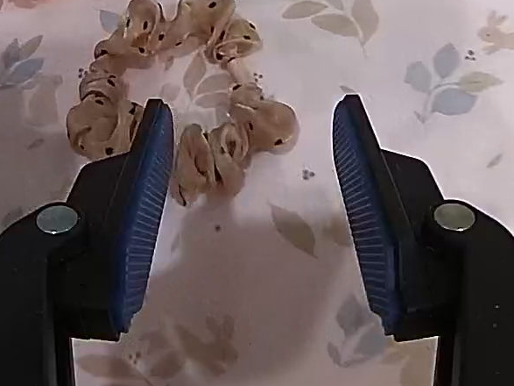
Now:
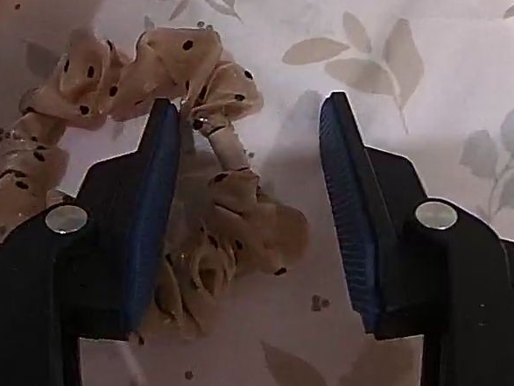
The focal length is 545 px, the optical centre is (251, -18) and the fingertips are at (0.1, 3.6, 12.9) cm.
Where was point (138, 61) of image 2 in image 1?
[178, 17]
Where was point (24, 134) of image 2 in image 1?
[99, 69]
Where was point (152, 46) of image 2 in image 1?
[189, 5]
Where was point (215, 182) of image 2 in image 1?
[233, 90]
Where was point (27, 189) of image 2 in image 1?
[103, 104]
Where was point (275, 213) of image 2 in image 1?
[275, 106]
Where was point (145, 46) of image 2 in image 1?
[184, 6]
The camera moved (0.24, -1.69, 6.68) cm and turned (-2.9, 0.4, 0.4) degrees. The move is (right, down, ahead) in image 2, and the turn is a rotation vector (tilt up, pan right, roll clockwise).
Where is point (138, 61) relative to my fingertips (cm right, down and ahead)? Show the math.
In image 1: (178, 17)
Lens distortion: small
Corrected for the turn = (178, 17) rotated by (2.9, -0.4, -0.4) degrees = (174, -10)
Shift in y = -10 - 61 = -71 px
Pixels from centre = -10 - (-18) = 8 px
Depth = (focal length * move down - pixels from centre * move ahead) / shift = (545 * (-1.69) - 8 * 6.68) / (-71) = (-921.05 - 53.44) / (-71) = -974.49 / (-71) = 13.7 cm
Right of the camera = (x - centre x) * depth / focal length = (138 - 251) * 13.7 / 545 = -2.8 cm
Down from the camera = (y - centre y) * depth / focal length = (61 - (-18)) * 13.7 / 545 = 2.0 cm
From the fingertips = (right, down, depth) - fingertips = (-2.8, 2.0, 13.7) - (0.1, 3.6, 12.9) = (-2.9, -1.6, 0.8) cm
Would closing now pinch that exact spot? maybe
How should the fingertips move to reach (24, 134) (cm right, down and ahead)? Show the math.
In image 1: (99, 69)
Lens distortion: too large to triangulate
Depth by eye ~ 12.6 cm
Right of the camera ~ -5.8 cm
Down from the camera ~ 3.9 cm
From the fingertips = (right, down, depth) - fingertips = (-5.8, 3.9, 12.6) - (0.1, 3.6, 12.9) = (-5.9, 0.3, -0.3) cm
Would closing now pinch that exact spot? no
